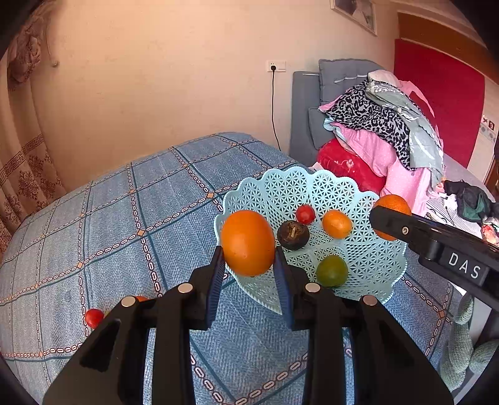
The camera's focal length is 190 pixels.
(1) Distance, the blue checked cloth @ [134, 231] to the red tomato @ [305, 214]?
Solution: 256 millimetres
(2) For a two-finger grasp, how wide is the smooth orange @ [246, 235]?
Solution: 32 millimetres
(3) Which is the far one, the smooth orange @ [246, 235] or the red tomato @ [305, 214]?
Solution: The red tomato
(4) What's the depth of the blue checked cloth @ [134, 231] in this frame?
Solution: 261 millimetres
